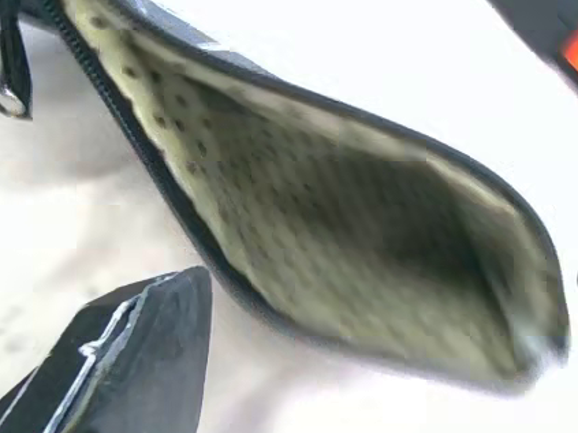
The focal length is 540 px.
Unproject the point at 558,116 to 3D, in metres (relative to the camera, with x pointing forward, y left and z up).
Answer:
(0.275, -0.143, 0.053)

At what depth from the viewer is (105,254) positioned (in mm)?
159

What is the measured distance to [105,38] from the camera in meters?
0.125

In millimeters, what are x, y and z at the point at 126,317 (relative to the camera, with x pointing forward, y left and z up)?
(74, 22, -14)

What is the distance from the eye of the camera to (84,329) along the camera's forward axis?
0.072 metres

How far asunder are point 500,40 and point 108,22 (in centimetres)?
23.7

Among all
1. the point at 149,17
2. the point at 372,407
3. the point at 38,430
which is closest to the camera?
the point at 38,430

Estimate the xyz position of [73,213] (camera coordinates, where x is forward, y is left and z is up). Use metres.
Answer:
(0.162, 0.063, 0.001)

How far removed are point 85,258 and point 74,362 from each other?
9.7cm

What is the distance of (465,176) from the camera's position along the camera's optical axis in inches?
4.38

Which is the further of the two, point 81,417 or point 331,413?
point 331,413

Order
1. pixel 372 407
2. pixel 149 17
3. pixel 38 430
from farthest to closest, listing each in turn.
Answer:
pixel 372 407
pixel 149 17
pixel 38 430

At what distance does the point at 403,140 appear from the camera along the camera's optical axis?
11.2 cm

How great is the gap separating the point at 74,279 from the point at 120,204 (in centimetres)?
2.7

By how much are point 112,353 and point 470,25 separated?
280 mm

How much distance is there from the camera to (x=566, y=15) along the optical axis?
0.269 metres

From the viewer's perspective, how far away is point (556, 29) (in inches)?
10.87

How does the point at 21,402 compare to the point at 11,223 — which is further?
the point at 11,223

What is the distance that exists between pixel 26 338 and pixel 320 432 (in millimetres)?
81

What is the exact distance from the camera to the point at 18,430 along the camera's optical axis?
0.192ft

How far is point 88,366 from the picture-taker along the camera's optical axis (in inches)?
2.57
